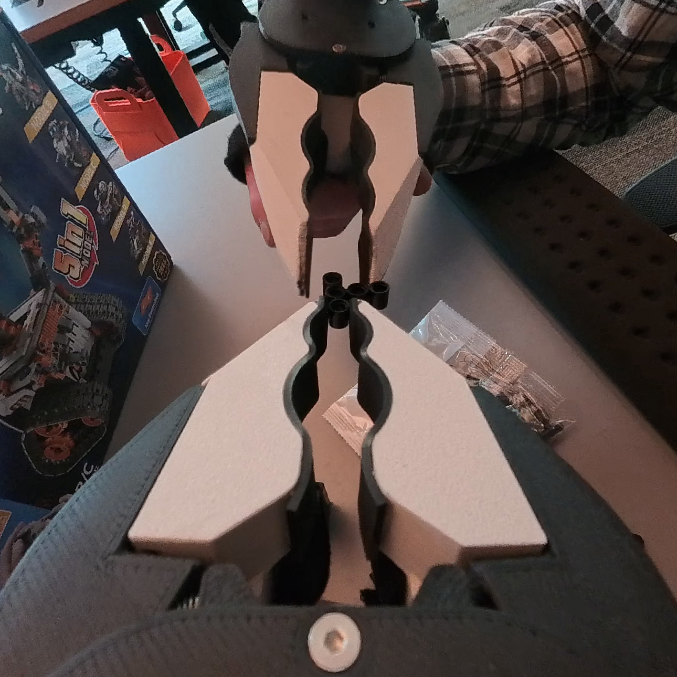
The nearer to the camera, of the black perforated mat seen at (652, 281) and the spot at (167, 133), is the black perforated mat seen at (652, 281).
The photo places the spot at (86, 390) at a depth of 0.318 m.
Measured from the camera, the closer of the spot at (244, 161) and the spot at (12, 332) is the spot at (244, 161).
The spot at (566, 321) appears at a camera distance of 0.301 m.
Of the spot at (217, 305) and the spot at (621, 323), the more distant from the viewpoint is the spot at (217, 305).
